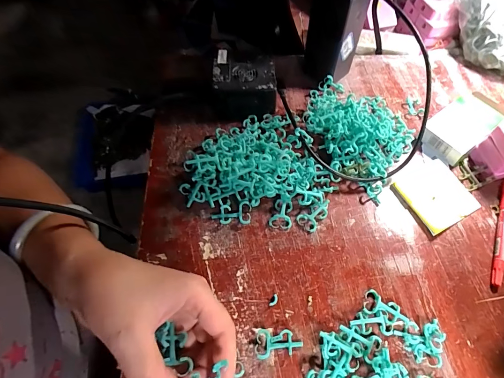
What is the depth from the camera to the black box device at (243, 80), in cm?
38.6
